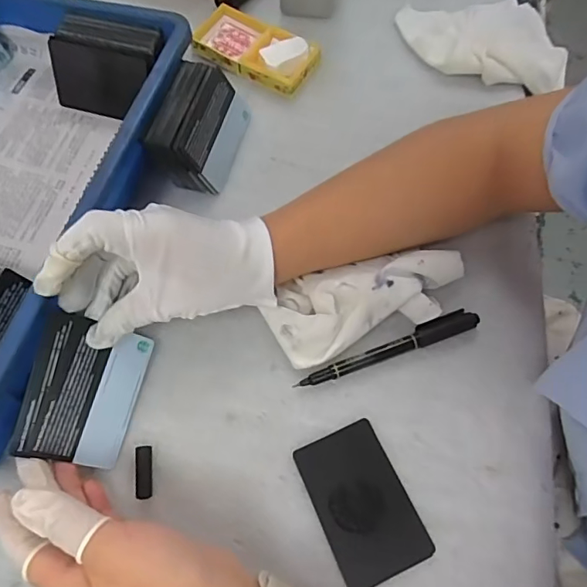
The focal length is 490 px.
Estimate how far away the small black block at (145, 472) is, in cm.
30.1
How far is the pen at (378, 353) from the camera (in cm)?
33.2
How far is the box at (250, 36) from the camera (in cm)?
44.3
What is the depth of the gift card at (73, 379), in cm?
30.4
